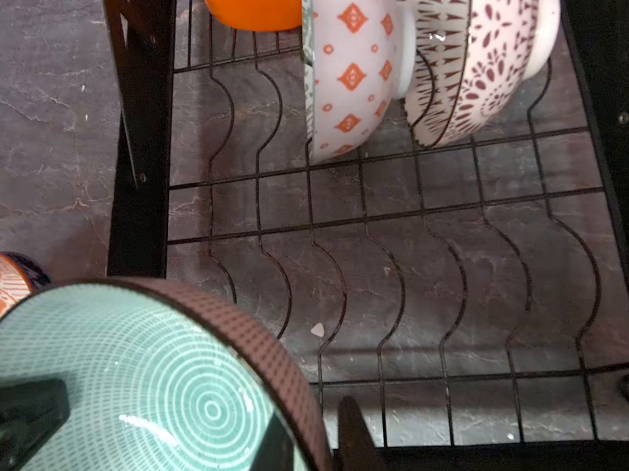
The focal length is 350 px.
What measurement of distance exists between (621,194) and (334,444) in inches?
8.39

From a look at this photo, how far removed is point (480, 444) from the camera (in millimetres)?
198

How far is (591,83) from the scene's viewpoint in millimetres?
204

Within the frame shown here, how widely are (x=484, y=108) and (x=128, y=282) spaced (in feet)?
0.545

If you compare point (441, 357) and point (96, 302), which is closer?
point (96, 302)

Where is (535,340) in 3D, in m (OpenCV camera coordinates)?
(0.133, 0.059, 0.216)

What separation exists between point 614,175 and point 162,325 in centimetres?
24.0

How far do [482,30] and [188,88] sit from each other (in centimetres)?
23.4

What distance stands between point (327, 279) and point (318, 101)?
0.395 feet

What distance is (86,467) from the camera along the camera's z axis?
4.89 inches

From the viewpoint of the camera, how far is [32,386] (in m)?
0.112

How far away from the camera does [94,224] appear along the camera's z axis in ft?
0.931

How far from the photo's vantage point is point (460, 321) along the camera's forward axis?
0.224 meters

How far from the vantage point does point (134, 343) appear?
12.8cm

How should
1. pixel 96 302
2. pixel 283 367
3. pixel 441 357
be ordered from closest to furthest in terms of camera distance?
pixel 283 367
pixel 96 302
pixel 441 357

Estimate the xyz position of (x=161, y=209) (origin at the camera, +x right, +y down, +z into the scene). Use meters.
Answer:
(-0.105, -0.017, 0.238)

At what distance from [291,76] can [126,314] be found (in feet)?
0.710

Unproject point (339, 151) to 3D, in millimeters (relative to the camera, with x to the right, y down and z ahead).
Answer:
(14, -45, 196)

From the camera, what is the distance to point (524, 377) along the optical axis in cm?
21.2

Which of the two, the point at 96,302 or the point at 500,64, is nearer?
the point at 96,302

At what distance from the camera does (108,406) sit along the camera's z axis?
0.129m

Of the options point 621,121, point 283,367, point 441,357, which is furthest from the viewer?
point 441,357

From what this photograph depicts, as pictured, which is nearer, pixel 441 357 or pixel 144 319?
pixel 144 319
